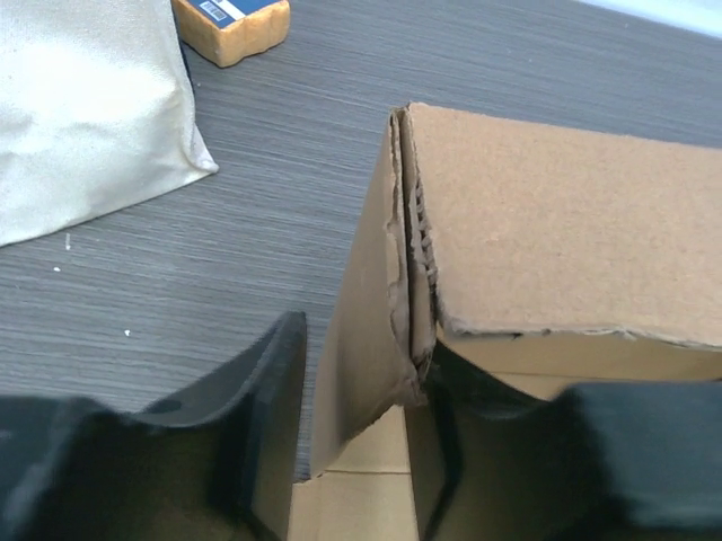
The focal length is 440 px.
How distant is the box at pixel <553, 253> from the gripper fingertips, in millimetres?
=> 74 mm
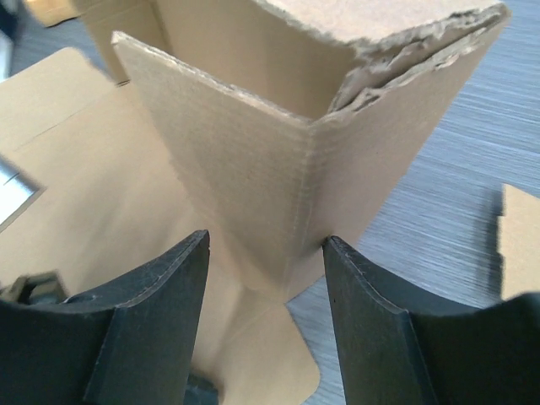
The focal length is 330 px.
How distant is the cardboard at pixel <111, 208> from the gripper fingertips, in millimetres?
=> 175 mm
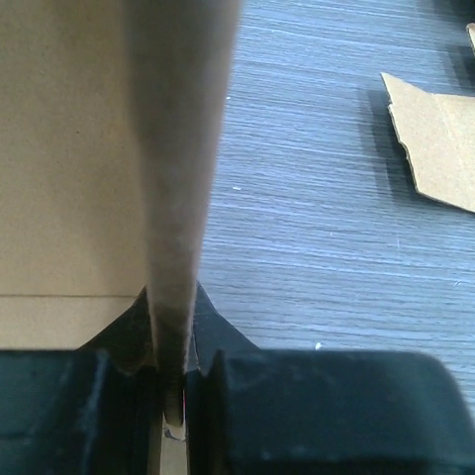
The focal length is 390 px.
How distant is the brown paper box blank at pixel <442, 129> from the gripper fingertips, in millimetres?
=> 198 mm
